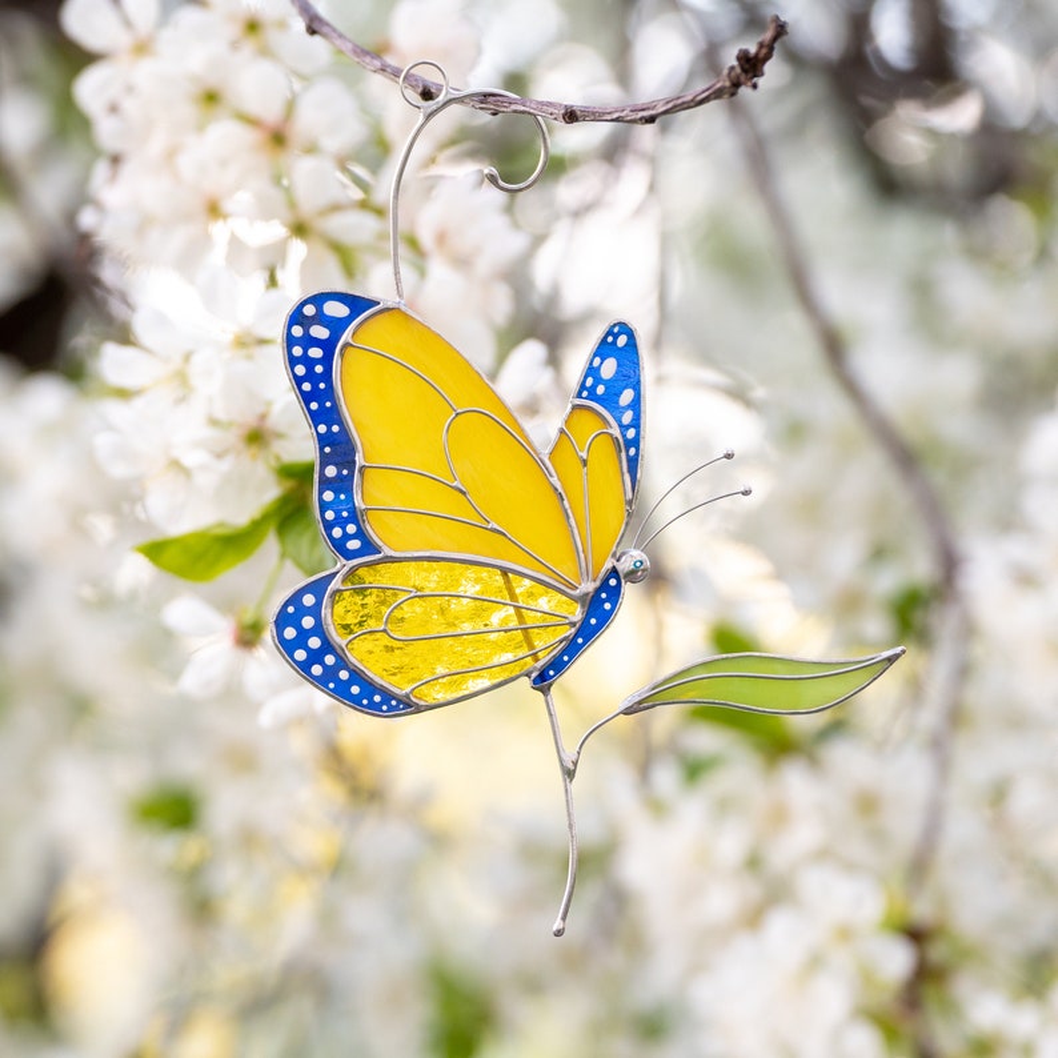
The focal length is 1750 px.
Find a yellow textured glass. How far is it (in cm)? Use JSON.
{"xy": [436, 604], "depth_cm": 51.4}
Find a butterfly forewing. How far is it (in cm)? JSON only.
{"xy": [448, 455], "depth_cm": 51.2}
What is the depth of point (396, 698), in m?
0.510
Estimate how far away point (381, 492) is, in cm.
50.5
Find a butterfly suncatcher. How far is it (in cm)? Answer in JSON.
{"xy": [480, 524], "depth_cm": 51.6}
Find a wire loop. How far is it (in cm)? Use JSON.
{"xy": [416, 133], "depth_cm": 52.2}
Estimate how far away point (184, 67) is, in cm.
58.6
